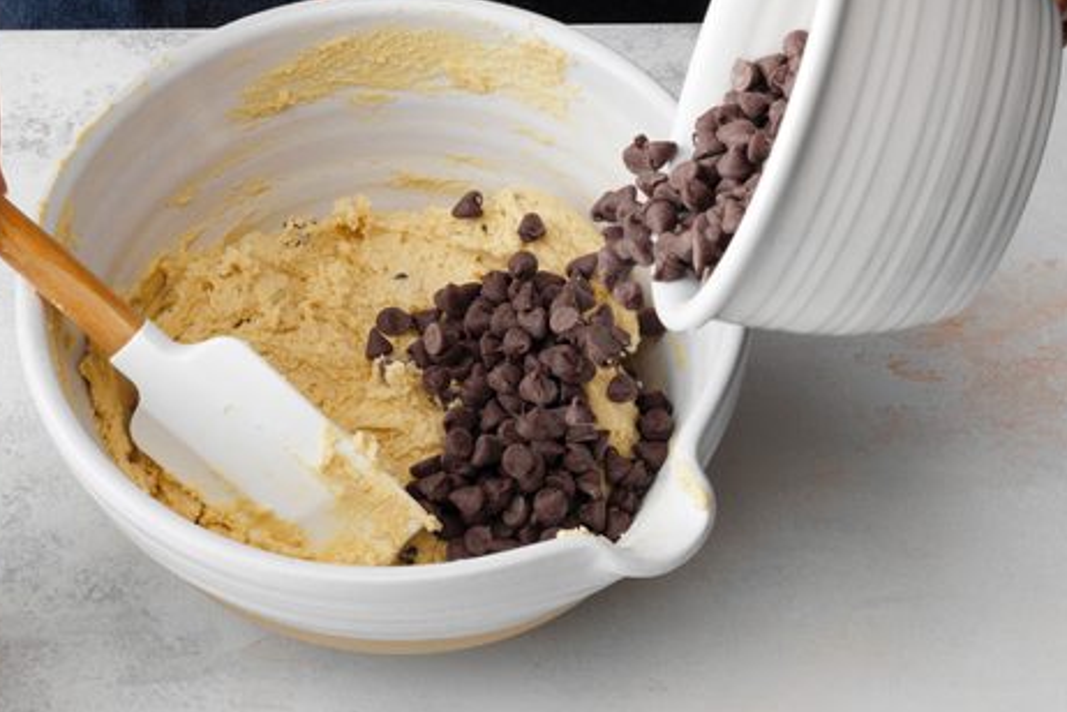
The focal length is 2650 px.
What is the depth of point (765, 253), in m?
0.671
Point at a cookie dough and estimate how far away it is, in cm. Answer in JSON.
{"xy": [331, 329], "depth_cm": 84.0}
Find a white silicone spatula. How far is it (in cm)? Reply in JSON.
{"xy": [172, 380], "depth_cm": 77.6}
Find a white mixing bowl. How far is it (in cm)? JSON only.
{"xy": [398, 167], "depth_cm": 88.7}
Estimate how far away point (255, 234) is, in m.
0.865
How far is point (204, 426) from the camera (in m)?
0.779
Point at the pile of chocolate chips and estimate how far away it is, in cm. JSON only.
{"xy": [527, 405], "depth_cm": 80.0}
